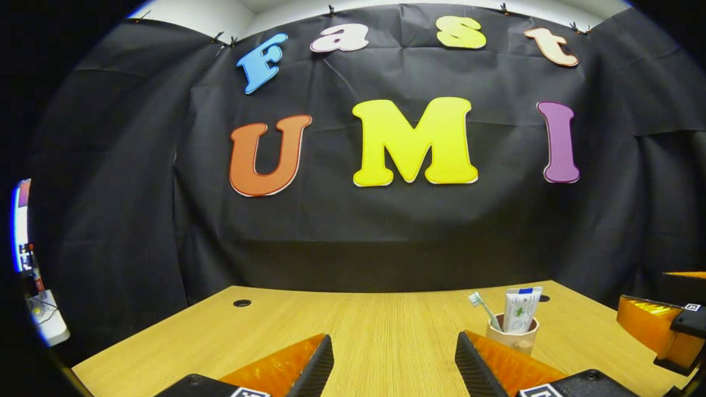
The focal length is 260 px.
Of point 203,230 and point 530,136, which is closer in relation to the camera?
point 530,136

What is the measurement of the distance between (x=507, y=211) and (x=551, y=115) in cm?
36.0

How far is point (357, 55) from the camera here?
630 mm

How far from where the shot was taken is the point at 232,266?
0.64 metres

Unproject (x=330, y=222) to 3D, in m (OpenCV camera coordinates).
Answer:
(-0.054, 0.063, 0.591)

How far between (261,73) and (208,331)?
0.84 m

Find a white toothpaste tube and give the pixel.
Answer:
(523, 309)

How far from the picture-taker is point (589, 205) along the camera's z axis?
0.45 metres

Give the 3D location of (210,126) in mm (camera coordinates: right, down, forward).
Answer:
(-482, -291, 708)

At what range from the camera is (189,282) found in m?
0.67

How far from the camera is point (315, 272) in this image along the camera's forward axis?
594 millimetres

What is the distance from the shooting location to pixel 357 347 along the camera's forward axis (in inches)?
14.32

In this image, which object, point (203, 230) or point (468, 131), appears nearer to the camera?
point (468, 131)

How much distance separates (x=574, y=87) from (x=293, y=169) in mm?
907

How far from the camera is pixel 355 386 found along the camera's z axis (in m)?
0.26

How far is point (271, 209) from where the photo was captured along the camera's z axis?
0.63 meters

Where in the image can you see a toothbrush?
[480,306]

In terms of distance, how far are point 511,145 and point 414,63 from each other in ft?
1.21
